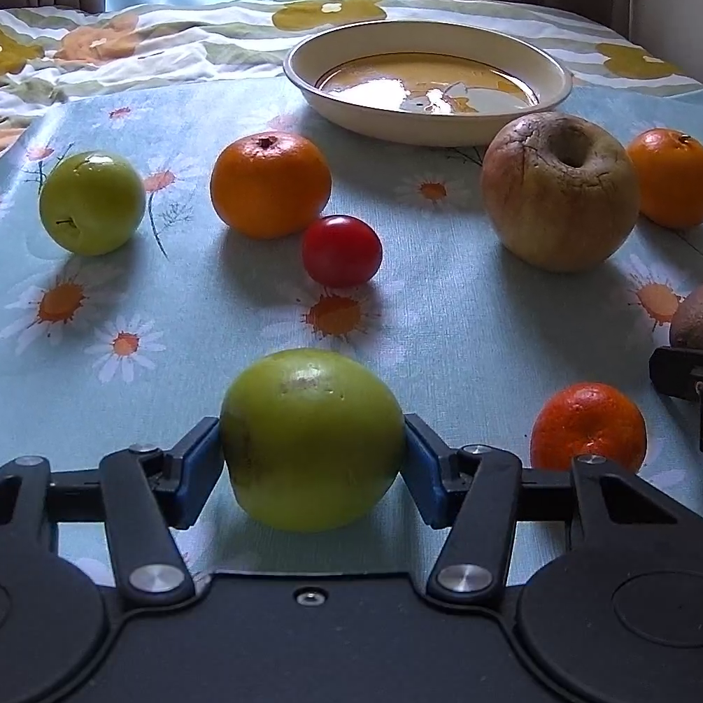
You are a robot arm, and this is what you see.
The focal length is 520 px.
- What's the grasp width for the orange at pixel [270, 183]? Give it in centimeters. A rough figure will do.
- 6 centimeters
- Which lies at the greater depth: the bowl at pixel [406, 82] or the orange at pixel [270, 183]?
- The bowl
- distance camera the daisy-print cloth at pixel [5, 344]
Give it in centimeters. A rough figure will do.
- 22 centimeters
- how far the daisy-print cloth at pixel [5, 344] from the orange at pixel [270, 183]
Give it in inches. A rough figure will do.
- 6 inches
